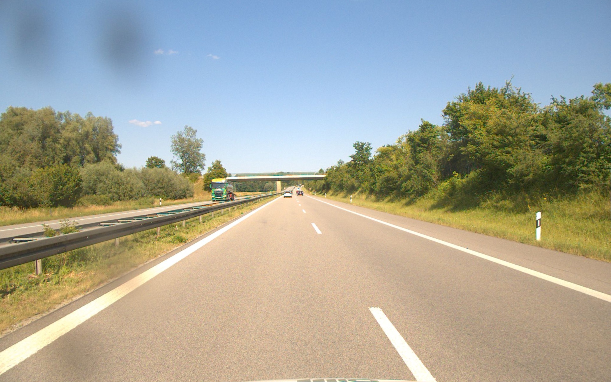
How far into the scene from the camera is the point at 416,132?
49.0 metres

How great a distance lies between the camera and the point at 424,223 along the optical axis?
25.0m

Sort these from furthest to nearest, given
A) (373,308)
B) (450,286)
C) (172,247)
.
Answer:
(172,247)
(450,286)
(373,308)

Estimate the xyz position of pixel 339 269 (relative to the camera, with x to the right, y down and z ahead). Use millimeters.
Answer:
(560, 1527, 10093)

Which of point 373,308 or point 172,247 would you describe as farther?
point 172,247

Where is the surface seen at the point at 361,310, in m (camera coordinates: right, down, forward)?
(0.65, 1.49, 6.56)

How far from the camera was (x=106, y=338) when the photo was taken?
5.27m

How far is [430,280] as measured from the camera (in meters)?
8.94

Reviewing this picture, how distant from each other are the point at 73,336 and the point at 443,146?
4958 centimetres

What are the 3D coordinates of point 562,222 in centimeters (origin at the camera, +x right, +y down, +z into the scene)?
(975, 126, 1985)

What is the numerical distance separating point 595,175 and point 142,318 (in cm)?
1931

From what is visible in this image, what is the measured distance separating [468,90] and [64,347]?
41919 millimetres

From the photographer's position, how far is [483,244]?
15232mm

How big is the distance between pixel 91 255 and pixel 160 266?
73.1 inches

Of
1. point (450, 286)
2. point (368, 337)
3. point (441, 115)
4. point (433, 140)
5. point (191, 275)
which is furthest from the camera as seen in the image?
point (433, 140)

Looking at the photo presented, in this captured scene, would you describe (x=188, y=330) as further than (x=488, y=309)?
No

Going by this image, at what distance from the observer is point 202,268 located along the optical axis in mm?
10001

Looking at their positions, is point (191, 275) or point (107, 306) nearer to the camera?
point (107, 306)

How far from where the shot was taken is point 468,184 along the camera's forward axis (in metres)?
34.2

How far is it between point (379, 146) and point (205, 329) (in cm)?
7432

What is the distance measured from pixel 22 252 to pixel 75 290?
0.92 m

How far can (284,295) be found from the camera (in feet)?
24.4

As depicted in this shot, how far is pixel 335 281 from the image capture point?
28.6ft
